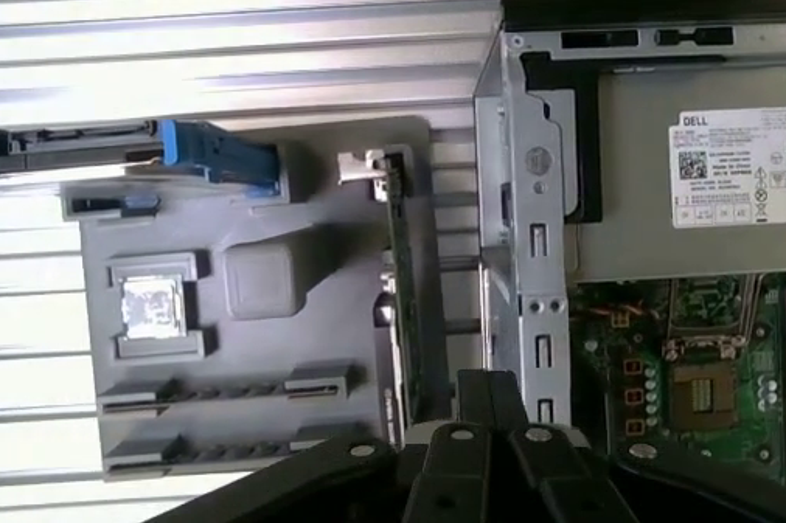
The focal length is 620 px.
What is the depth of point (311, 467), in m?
0.10
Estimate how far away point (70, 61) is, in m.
0.38
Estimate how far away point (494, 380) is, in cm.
15.4
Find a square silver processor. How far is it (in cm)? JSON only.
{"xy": [151, 298], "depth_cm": 36.0}
